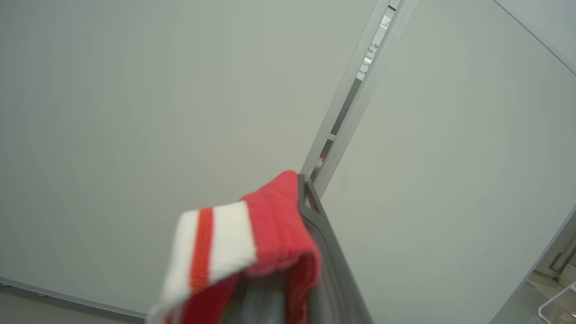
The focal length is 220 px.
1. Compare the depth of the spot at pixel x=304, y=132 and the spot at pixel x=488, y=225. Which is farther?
the spot at pixel x=488, y=225
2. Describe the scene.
A soft red and white striped item is draped beside a dark grey gripper part in the foreground. Behind it are large, plain pale panels with a narrow slanted gap between them. A bit of floor shows along the bottom left edge.
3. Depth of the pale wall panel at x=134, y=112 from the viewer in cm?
about 49.0 centimeters
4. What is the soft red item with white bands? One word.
Cloth
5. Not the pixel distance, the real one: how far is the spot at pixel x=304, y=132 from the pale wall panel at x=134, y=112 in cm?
about 39.8 centimeters
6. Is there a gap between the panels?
Yes, there is a narrow slanted gap between the pale panels.
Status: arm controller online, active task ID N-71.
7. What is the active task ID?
The active task ID is N-71.
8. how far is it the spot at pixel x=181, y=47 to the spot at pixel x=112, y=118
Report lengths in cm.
about 22.3 centimeters
